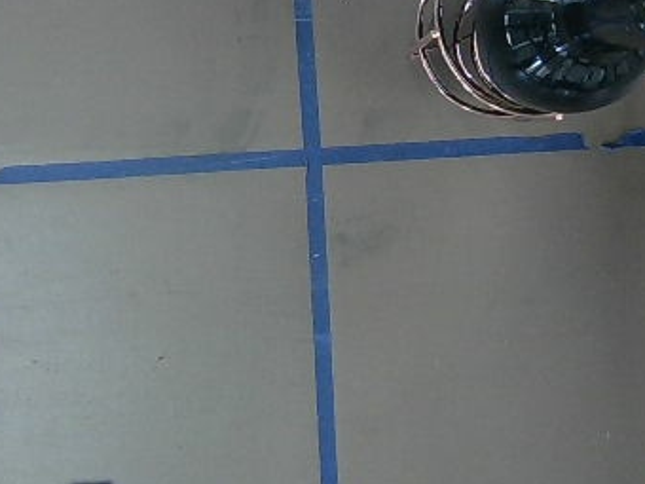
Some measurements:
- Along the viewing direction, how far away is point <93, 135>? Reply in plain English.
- In camera coordinates, point <93, 135> has a depth of 19.2 inches.
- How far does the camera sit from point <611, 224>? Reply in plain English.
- Along the camera's viewing axis, point <611, 224> is 19.7 inches out.
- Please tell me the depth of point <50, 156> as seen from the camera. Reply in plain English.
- Point <50, 156> has a depth from the camera of 19.2 inches.
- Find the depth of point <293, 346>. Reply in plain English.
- The range from the camera to point <293, 346> is 20.0 inches.
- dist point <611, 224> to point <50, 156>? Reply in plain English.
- The segment joining point <611, 224> and point <50, 156> has a length of 12.6 inches.
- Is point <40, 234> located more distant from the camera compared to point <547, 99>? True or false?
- true
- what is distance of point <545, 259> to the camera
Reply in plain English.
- From the lens, point <545, 259> is about 19.8 inches away.
